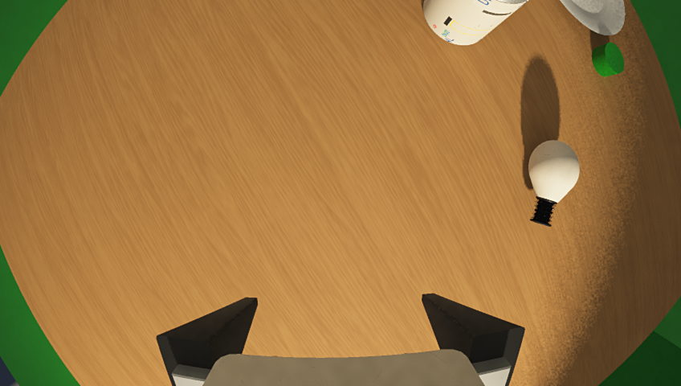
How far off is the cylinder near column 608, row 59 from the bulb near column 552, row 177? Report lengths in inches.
7.6 in.
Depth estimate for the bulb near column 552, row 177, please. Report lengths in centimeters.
24.3 cm.
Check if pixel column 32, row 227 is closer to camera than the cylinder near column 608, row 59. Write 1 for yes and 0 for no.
0
